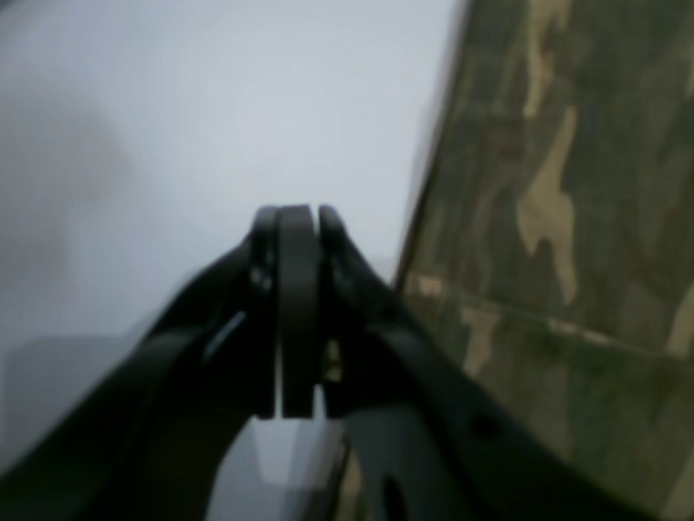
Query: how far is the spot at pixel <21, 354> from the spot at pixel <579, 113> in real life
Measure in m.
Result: 0.216
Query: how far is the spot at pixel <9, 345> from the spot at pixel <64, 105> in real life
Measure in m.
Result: 0.094
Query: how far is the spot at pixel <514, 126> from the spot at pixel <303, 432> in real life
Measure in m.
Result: 0.125
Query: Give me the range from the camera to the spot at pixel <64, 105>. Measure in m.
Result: 0.179
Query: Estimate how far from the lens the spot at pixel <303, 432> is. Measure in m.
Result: 0.170
